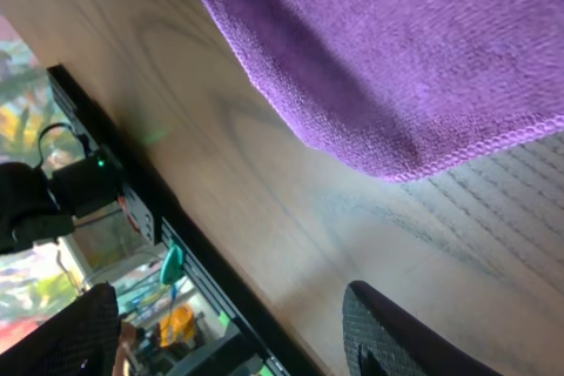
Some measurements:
**Would you say the soft orchid-purple microfibre cloth at x=421, y=64 is left or right of the gripper?**
Right

**How much reach is still needed along the approach axis to get level with the soft orchid-purple microfibre cloth at x=421, y=64?**
Roughly 71 mm

**Gripper-frame vertical error to the soft orchid-purple microfibre cloth at x=421, y=64?**
Up 50 mm

